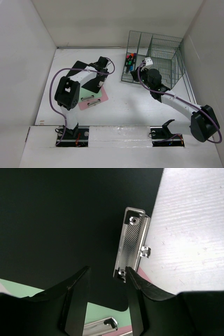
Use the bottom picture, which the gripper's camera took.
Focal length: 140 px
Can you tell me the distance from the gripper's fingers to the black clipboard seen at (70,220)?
About 82 millimetres

